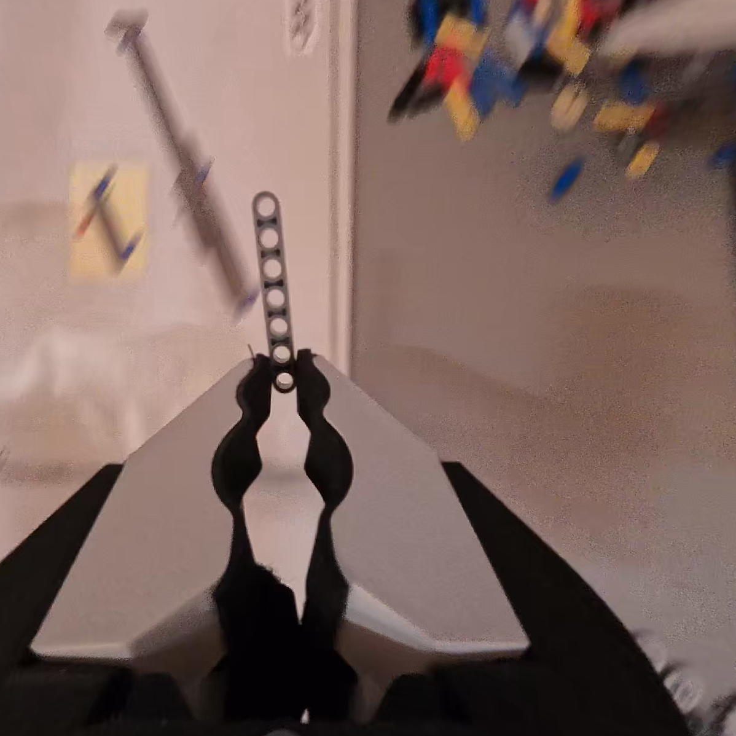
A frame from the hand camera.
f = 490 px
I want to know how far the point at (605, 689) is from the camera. 6.2 cm.
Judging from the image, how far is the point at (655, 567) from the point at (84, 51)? 34.5 cm.
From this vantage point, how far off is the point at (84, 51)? 21.5 cm.
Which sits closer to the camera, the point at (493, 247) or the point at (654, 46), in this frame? The point at (654, 46).
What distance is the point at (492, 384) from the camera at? 23.7 cm.
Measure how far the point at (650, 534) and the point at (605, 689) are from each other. 21.1 cm.
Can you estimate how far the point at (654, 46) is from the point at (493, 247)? 8.6 cm.
